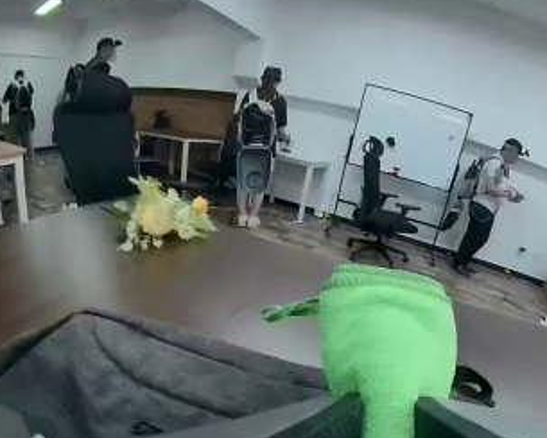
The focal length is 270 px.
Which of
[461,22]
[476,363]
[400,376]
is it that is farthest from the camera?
[461,22]

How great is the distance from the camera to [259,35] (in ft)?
10.476

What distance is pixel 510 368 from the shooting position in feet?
0.823

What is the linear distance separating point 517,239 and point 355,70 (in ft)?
9.114

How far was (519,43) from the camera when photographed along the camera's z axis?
191.0 cm

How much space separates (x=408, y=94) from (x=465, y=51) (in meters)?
0.889

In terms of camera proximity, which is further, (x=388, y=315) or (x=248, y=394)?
(x=248, y=394)

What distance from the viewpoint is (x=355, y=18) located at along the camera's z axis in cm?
283.8

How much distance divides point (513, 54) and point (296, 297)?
3446 millimetres

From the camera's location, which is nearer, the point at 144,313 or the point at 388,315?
the point at 388,315

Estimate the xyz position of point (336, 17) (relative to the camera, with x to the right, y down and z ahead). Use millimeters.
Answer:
(533, -2436, 2945)

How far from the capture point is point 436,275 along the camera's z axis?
2.191 metres

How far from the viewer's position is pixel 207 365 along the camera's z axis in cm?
22.2

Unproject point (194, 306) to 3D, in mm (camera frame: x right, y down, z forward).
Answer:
(-117, 119, 397)

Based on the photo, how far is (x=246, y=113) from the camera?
2.512 m

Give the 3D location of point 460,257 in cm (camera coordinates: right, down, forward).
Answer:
(188.5, 36.3, 231.1)

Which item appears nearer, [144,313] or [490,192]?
[144,313]

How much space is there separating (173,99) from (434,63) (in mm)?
3752

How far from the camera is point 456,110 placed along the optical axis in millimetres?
2239

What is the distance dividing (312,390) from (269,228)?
278.4 cm

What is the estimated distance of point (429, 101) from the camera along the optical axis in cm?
236.8

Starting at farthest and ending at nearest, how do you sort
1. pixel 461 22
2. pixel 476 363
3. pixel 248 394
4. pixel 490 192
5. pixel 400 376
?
pixel 461 22 → pixel 490 192 → pixel 476 363 → pixel 248 394 → pixel 400 376

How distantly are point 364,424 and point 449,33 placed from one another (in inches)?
140.92
